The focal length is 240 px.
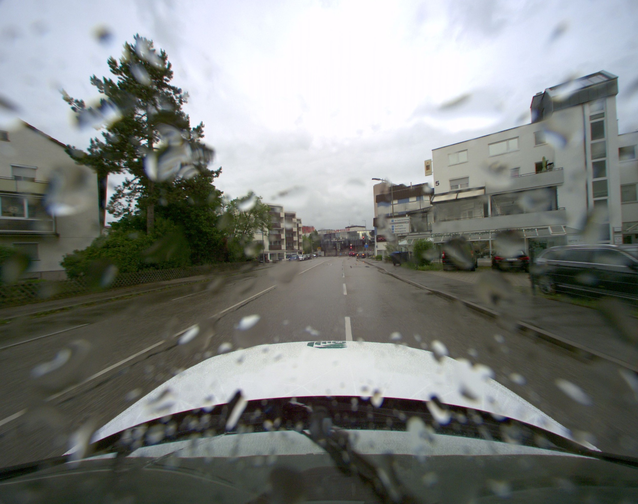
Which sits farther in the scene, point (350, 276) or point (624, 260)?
point (350, 276)

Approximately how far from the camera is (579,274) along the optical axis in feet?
18.0

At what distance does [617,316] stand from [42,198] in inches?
1103

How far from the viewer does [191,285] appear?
15.4 meters

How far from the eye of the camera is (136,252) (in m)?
14.2

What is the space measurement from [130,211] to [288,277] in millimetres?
13377

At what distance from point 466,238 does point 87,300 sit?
2790cm

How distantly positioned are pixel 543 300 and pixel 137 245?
18.7 meters

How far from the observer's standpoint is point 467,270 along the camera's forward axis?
15593 mm

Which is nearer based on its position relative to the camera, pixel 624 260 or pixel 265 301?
pixel 624 260

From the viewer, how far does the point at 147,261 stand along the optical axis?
1493 centimetres

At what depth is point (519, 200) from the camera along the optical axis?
22.2 meters

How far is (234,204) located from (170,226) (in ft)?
46.7

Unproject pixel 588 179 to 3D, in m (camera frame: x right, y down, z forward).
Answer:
(21.72, -5.73, 19.58)

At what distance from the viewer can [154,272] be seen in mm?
15357

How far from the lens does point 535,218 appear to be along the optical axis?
21.3 meters

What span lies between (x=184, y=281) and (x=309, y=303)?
13.3 metres

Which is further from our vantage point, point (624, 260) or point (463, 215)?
point (463, 215)

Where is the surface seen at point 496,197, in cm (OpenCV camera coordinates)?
(1803, -543, 2485)

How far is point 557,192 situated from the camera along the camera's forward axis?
20630 millimetres

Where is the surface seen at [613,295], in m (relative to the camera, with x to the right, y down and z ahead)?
(5.90, 0.91, 4.85)

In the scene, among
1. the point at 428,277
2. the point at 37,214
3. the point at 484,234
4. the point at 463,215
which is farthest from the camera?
the point at 463,215

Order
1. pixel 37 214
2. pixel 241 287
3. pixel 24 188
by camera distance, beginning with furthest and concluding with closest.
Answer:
pixel 37 214 → pixel 24 188 → pixel 241 287
